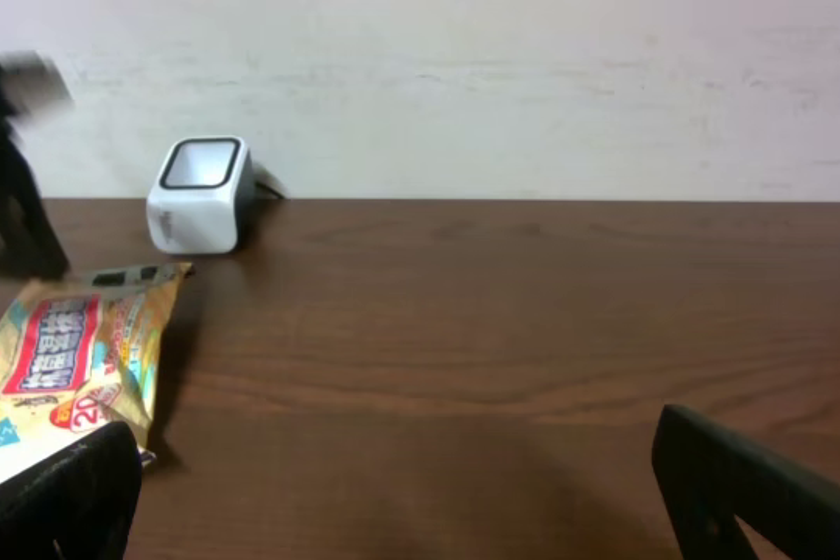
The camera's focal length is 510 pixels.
The axial distance from the jaws to the packet near (66,366) is 18.6 cm.
Laterally, the packet near (66,366) lies away from the gripper tips by 19.9 cm to the left.
